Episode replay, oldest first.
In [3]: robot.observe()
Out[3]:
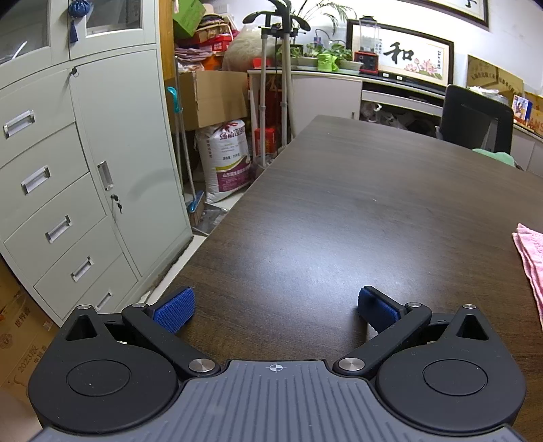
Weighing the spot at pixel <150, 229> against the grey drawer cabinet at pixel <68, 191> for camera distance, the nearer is the grey drawer cabinet at pixel <68, 191>.
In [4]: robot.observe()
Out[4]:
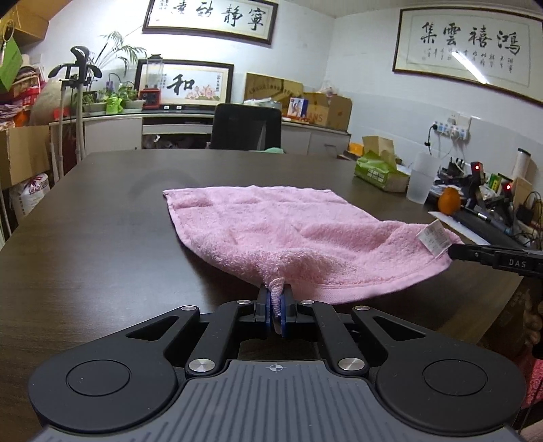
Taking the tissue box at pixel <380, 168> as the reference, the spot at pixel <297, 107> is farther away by 53 in.
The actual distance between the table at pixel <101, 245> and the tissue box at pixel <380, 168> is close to 26 in.
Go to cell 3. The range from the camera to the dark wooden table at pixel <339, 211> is 9 in.
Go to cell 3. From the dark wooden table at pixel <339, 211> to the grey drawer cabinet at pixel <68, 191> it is 32 in.
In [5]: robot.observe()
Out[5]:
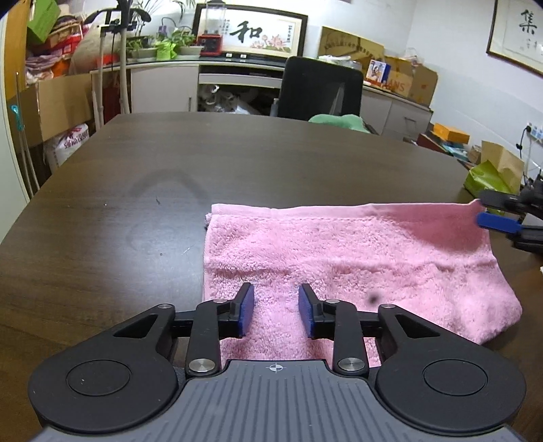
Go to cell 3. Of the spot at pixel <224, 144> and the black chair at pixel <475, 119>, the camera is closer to the black chair at pixel <475, 119>.
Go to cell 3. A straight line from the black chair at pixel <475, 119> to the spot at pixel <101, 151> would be 67 in long.
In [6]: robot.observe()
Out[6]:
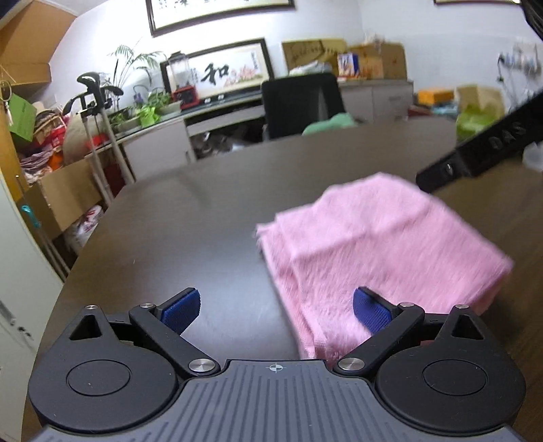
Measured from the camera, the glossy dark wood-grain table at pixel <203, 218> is 13 in away.
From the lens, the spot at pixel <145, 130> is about 50 in away.
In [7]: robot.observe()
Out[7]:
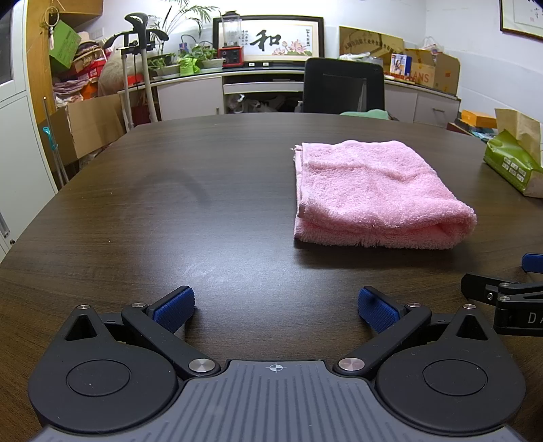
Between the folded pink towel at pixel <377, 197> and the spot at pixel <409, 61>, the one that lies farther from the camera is the spot at pixel <409, 61>.
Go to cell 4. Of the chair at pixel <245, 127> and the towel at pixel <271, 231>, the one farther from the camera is the chair.
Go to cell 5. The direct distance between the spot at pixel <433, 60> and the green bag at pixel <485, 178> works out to 71 in.
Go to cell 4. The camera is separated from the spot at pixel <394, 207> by 21 in.
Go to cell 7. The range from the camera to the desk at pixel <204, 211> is 9 in.
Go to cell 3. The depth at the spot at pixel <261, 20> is 51 in.
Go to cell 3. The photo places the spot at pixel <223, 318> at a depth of 6 in.
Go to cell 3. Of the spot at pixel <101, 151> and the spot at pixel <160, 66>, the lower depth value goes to the spot at pixel <101, 151>.
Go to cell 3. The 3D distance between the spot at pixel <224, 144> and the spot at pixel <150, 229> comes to 28 in.
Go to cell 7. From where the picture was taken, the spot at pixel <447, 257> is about 7 in away.
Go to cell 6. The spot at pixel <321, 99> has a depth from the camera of 50 in.
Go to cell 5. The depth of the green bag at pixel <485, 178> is 16 in.
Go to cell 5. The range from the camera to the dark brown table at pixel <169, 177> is 11 in.
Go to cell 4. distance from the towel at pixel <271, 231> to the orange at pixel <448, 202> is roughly 21 in
